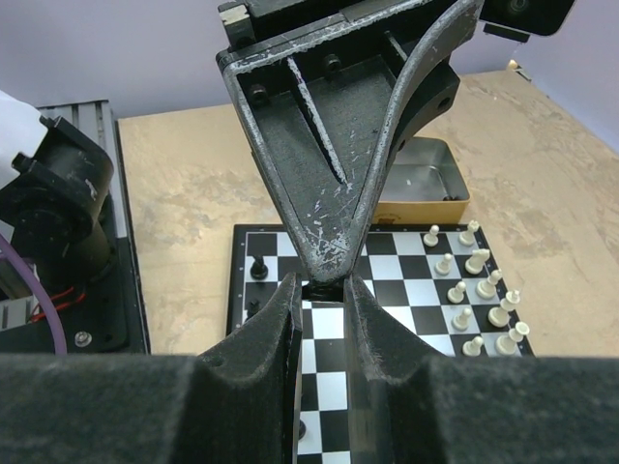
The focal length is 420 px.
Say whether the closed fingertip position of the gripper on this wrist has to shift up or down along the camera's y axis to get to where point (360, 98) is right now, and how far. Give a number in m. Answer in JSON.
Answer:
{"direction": "up", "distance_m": 0.068}

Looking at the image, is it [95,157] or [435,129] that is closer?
[95,157]

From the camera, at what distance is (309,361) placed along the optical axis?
1.190 feet

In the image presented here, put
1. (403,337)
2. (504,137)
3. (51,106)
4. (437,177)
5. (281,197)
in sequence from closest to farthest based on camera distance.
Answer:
(403,337), (281,197), (437,177), (51,106), (504,137)

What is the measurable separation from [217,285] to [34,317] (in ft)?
0.52

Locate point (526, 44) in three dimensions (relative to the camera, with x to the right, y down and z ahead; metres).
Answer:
(0.413, -0.356, 0.779)

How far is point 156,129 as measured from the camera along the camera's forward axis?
587 mm

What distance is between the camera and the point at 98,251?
39.1cm

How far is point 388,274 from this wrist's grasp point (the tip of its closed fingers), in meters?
0.29

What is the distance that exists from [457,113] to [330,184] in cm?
59.4

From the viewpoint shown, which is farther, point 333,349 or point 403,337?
point 333,349

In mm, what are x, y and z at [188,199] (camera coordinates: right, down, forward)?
(-143, -38, 503)

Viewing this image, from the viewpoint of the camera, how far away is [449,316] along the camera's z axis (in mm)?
399

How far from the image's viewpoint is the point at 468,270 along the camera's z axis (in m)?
0.43

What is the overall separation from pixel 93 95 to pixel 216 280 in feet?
1.17

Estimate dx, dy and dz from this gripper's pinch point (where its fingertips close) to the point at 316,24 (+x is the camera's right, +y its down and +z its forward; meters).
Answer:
(-0.002, -0.093, 0.004)

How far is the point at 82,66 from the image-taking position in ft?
1.86

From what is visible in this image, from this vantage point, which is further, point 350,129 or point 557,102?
point 557,102

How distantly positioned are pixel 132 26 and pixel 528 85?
0.66 metres

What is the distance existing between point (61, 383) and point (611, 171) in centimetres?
73.9

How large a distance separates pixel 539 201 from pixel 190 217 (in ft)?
1.45

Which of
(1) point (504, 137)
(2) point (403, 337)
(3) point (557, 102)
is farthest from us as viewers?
(3) point (557, 102)

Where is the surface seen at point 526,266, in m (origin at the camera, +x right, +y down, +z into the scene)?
(0.248, 0.039, 0.467)

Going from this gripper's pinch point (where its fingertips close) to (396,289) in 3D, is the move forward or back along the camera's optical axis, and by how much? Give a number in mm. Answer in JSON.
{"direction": "forward", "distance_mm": 267}

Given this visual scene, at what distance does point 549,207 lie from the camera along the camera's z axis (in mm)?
536

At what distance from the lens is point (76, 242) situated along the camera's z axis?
353 mm

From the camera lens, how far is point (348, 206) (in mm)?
144
